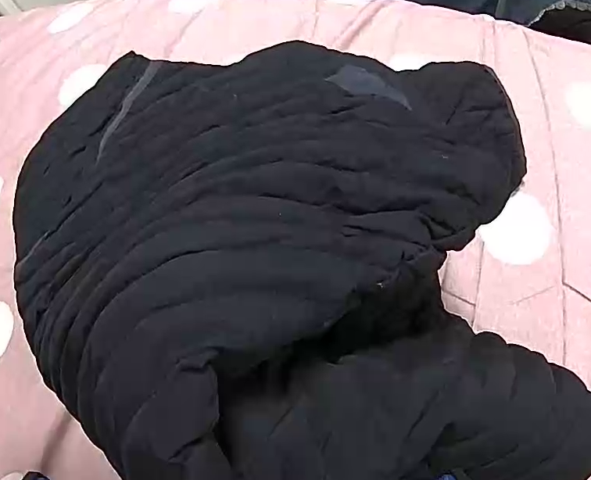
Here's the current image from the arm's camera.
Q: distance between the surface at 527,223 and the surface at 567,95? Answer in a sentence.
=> The segment joining the surface at 527,223 and the surface at 567,95 has a length of 7.5 in.
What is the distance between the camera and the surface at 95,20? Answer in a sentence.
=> The surface at 95,20 has a depth from the camera of 25.1 in.
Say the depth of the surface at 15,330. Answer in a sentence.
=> The range from the camera to the surface at 15,330 is 17.0 in.
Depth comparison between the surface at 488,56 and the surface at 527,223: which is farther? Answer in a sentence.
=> Comparing the surface at 527,223 and the surface at 488,56, the more distant object is the surface at 488,56.
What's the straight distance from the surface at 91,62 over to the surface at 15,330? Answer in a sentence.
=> The Euclidean distance from the surface at 91,62 to the surface at 15,330 measures 14.7 in.
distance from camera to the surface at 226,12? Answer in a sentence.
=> The photo places the surface at 226,12 at a depth of 23.1 in.
